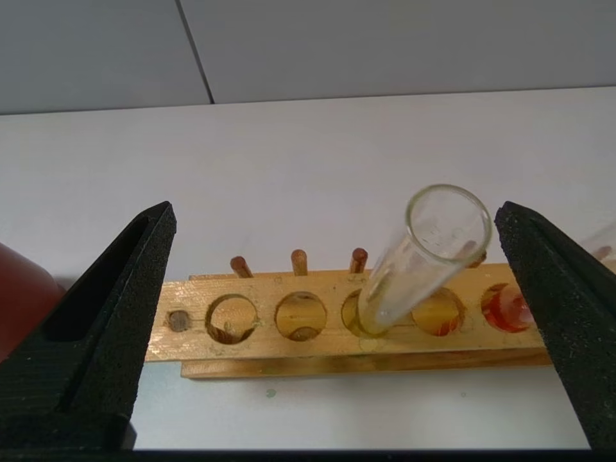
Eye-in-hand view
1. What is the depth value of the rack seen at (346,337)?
The depth is 6.9 in.
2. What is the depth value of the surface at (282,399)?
The depth is 9.8 in.
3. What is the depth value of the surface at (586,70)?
The depth is 12.9 in.
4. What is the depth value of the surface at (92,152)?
The depth is 13.2 in.
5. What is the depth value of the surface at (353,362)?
The depth is 9.5 in.
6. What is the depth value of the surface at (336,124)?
The depth is 13.4 in.
